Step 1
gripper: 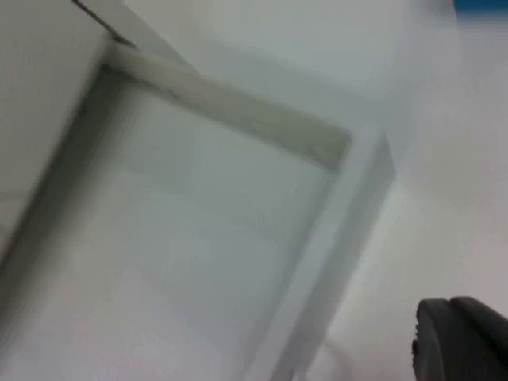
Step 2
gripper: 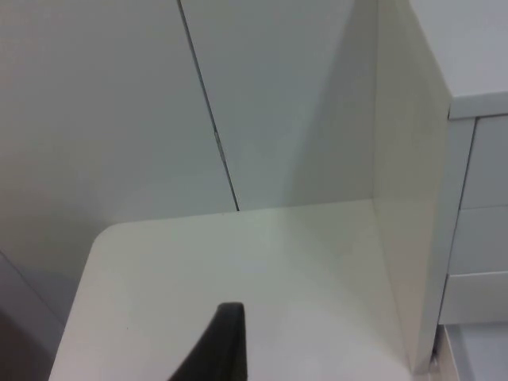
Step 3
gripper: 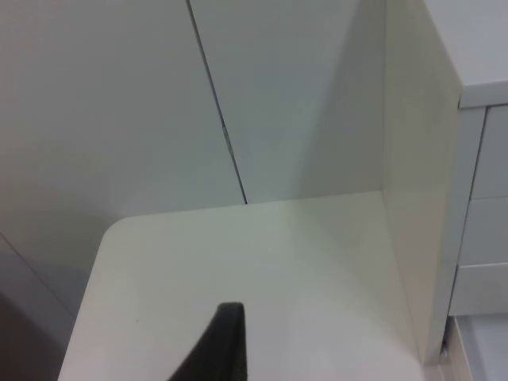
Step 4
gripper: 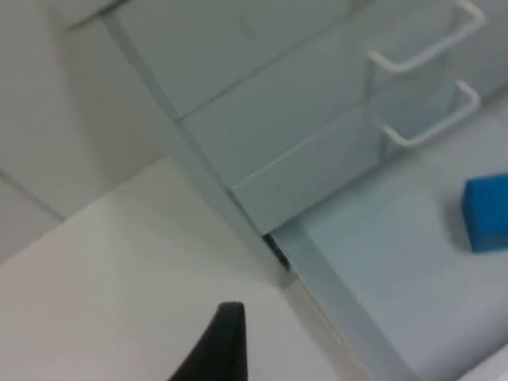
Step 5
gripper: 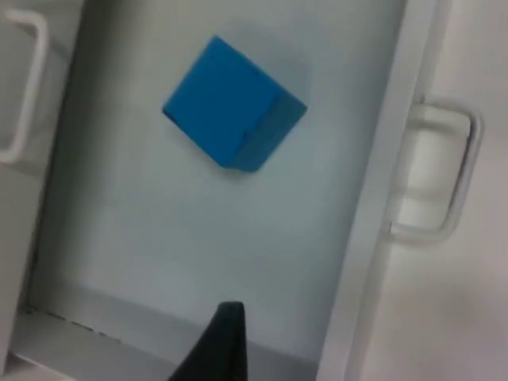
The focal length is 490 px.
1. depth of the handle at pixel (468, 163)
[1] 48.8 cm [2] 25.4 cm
[2]
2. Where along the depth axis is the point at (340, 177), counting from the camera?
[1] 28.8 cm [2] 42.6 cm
[1]
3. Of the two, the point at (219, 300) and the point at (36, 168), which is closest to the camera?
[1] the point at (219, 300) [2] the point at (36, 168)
[2]
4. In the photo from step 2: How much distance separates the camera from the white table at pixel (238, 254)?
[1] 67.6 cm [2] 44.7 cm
[1]
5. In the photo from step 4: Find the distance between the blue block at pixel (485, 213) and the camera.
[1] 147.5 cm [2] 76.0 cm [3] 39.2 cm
[3]
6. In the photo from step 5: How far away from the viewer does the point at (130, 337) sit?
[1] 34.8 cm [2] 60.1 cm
[1]
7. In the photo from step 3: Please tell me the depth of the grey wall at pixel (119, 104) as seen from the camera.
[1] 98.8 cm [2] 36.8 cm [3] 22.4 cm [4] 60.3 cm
[4]
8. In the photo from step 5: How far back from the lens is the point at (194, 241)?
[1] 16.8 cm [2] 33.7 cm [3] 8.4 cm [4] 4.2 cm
[2]
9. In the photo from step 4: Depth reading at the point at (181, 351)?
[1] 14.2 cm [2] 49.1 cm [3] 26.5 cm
[2]
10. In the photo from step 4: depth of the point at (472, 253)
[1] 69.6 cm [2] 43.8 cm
[2]
